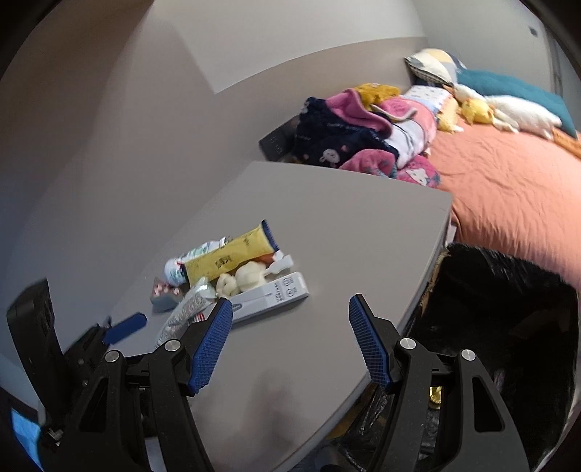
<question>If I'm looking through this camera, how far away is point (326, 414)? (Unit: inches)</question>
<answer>It's about 6.3 in away.</answer>
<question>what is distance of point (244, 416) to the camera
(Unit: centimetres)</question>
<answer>18.1 cm.</answer>
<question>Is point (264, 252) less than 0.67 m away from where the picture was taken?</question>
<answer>Yes</answer>
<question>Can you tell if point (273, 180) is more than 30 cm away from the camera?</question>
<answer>Yes</answer>
